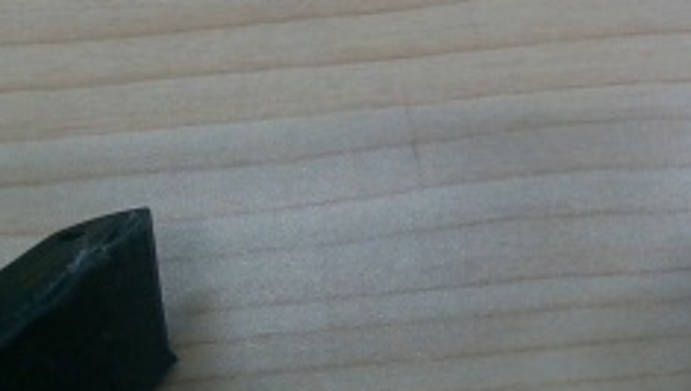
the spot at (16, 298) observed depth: 6.8 cm
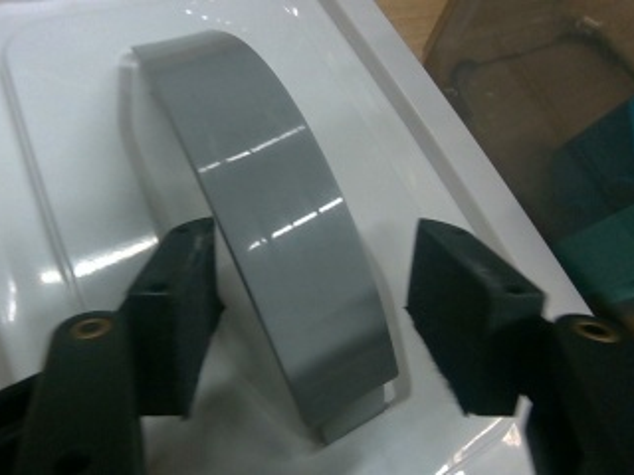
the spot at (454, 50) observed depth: 18.6 cm
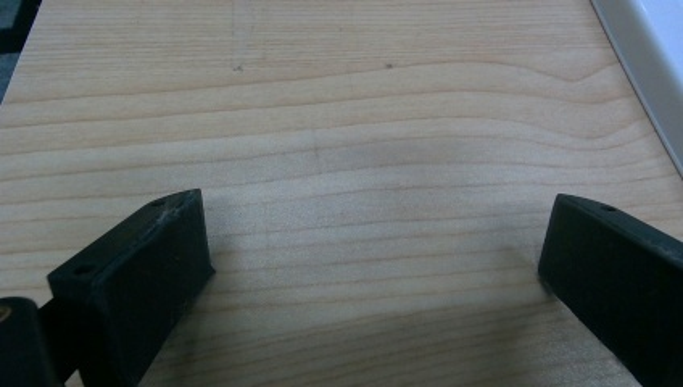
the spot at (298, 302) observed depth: 9.5 cm
